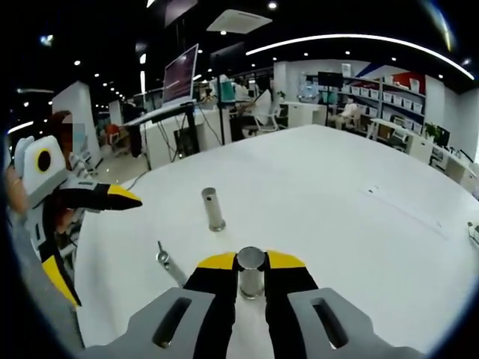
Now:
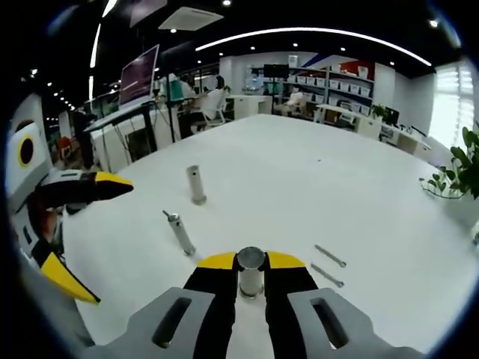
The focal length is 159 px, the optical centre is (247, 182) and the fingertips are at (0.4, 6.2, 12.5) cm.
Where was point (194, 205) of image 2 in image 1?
[212, 231]
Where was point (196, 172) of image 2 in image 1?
[212, 196]
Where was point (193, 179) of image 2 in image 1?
[208, 205]
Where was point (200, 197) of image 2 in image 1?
[218, 224]
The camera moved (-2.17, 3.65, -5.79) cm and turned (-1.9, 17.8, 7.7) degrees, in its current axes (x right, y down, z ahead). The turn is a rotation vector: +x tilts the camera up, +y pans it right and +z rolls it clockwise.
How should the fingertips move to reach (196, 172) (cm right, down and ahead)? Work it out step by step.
In image 1: (212, 196)
Lens distortion: small
Without the rotation = (212, 196) rotated by (1.9, -17.8, -7.7) degrees = (157, 201)
Parallax in x = 157 - 196 = -39 px
Pixels from centre = 157 - 247 = -90 px
Depth = (focal length × move right - pixels from centre × move ahead) / parallax = (159 × (-2.17) - (-90) × (-5.79)) / (-39) = (-345.03 - 521.1) / (-39) = -866.13 / (-39) = 22.2 cm
Right of the camera ≈ -7.4 cm
Down from the camera ≈ -1.5 cm
Offset = (right, down, depth) - fingertips = (-7.4, -1.5, 22.2) - (0.4, 6.2, 12.5) = (-7.8, -7.7, 9.7) cm
Is that point where the fingertips would close? no
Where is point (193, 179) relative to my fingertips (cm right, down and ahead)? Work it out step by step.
In image 1: (208, 205)
Lens distortion: small
Without the rotation = (208, 205) rotated by (1.9, -17.8, -7.7) degrees = (154, 212)
Parallax in x = 154 - 193 = -39 px
Pixels from centre = 154 - 247 = -93 px
Depth = (focal length × move right - pixels from centre × move ahead) / parallax = (159 × (-2.17) - (-93) × (-5.79)) / (-39) = (-345.03 - 538.47) / (-39) = -883.5 / (-39) = 22.7 cm
Right of the camera ≈ -8.0 cm
Down from the camera ≈ -0.4 cm
Offset = (right, down, depth) - fingertips = (-8.0, -0.4, 22.7) - (0.4, 6.2, 12.5) = (-8.4, -6.6, 10.2) cm
Is that point where the fingertips would close? no
